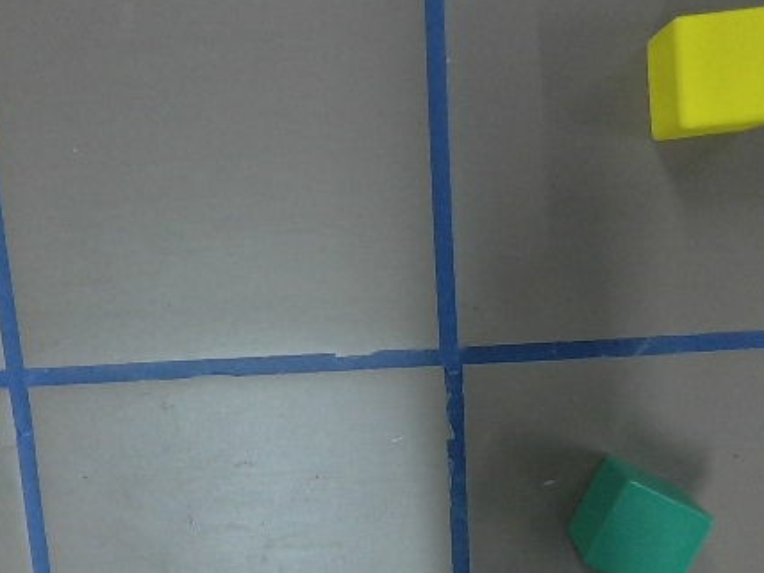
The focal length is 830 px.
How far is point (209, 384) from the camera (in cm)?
45.4
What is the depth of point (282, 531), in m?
0.468
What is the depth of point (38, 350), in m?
0.452
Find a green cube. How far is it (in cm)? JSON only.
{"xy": [639, 529], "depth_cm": 41.3}
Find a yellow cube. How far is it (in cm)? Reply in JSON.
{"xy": [718, 65], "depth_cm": 37.6}
